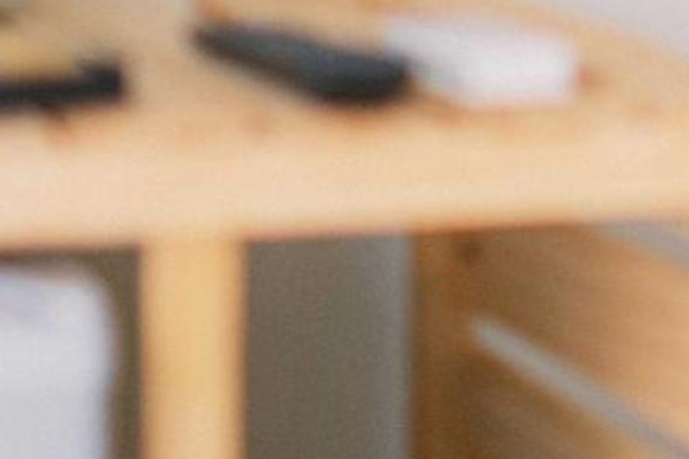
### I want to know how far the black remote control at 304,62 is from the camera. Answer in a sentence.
Relative to the camera, the black remote control at 304,62 sits at a depth of 211.3 centimeters.

